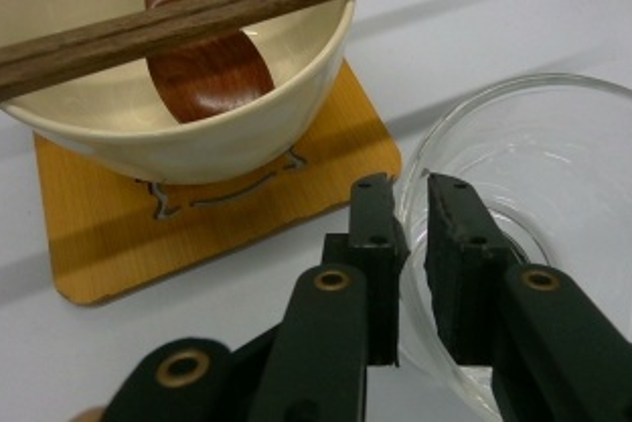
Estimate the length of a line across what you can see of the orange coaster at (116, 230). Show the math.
Real size ~ 14.4 cm
Edge pixels: (44, 224), (396, 143)
Size in the image = sqrt((396 - 44)**2 + (224 - 143)**2) = 361 px
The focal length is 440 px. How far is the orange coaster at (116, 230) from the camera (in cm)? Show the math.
Depth = focal length * real size / size in the image = 440 * 14.4 / 361 = 17.6 cm
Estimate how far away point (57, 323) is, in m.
0.155
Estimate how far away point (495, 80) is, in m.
0.219
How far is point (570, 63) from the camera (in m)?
0.227
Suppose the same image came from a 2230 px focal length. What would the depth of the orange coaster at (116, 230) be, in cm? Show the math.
Depth = focal length * real size / size in the image = 2230 * 14.4 / 361 = 89.0 cm
